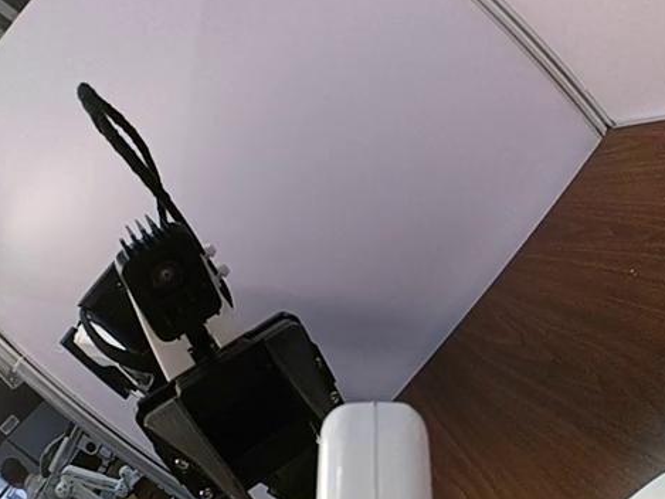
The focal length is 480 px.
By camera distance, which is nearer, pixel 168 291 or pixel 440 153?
pixel 168 291

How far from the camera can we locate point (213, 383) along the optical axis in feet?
0.718

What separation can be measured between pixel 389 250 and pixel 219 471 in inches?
24.40

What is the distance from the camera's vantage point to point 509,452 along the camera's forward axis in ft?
1.463

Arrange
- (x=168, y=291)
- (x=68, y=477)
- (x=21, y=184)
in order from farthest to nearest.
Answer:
(x=68, y=477)
(x=21, y=184)
(x=168, y=291)

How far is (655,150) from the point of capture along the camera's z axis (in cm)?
58.1

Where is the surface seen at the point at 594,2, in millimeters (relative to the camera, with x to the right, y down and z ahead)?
(378, -374, 574)

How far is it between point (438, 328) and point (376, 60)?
0.457 m

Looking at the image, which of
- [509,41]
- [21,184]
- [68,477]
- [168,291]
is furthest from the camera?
[68,477]

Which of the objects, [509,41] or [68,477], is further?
[68,477]

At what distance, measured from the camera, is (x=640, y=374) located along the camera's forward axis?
14.53 inches

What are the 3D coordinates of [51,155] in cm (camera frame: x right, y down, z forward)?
(-46.7, -16.2, 70.1)

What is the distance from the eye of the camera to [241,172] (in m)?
0.738

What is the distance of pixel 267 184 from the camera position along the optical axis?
743mm

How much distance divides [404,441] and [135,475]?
139.5 cm

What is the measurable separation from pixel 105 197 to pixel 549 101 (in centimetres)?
78.1

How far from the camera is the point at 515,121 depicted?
781 millimetres

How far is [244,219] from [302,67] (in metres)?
0.258

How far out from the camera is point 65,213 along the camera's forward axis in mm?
712

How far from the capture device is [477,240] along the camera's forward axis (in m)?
0.786

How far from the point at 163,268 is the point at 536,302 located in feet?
1.746

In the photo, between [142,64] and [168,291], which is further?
[142,64]

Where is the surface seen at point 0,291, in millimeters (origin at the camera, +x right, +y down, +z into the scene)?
(-584, 63, 707)
